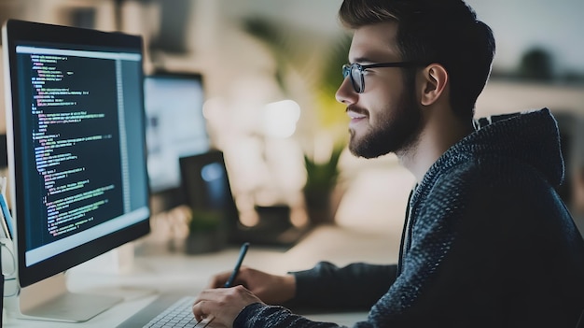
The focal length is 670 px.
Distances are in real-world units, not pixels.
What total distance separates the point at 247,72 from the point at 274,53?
0.19 metres

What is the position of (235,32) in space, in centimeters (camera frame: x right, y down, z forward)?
(-23, -53, 269)

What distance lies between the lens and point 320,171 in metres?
2.25

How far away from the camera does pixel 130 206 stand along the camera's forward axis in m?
1.45

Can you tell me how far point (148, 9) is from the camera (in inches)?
107

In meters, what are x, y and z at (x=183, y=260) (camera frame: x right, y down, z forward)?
(-0.29, 0.25, 1.75)

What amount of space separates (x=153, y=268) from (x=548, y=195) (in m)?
1.00

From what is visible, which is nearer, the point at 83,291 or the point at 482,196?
the point at 482,196

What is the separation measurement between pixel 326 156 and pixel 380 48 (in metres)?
1.04

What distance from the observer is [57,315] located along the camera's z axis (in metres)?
1.26

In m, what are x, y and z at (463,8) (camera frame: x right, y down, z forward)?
(0.32, -0.29, 1.26)

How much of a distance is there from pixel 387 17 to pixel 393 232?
1041 millimetres

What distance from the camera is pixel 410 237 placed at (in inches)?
48.0

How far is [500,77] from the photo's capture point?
2.69 metres

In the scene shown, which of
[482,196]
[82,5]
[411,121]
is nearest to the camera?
[482,196]

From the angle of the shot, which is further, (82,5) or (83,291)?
(82,5)

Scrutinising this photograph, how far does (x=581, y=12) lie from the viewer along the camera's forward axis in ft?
8.70

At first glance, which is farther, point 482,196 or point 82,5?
point 82,5

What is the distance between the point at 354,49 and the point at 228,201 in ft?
2.66

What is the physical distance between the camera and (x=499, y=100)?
2705 mm

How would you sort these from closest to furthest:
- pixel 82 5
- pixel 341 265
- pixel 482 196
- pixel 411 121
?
pixel 482 196 → pixel 411 121 → pixel 341 265 → pixel 82 5

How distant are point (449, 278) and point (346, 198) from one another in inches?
66.1

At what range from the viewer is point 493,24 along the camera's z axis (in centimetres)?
267
